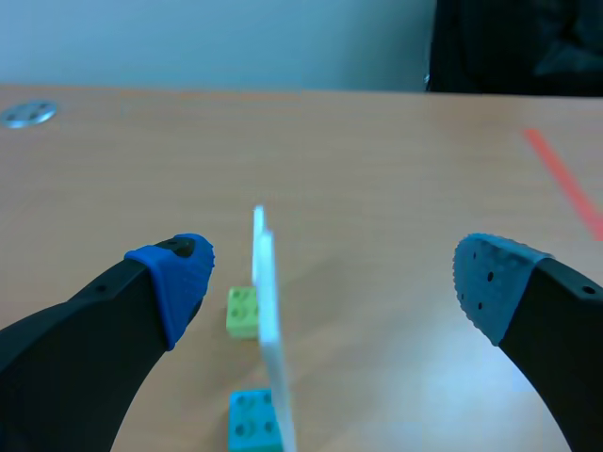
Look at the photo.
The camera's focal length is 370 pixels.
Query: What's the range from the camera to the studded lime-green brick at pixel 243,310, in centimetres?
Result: 27.5 cm.
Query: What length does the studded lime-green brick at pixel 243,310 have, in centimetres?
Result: 3.9 cm.
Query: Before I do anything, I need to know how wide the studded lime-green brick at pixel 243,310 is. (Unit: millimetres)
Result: 22 mm.
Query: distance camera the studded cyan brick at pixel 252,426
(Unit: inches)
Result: 8.5 in.
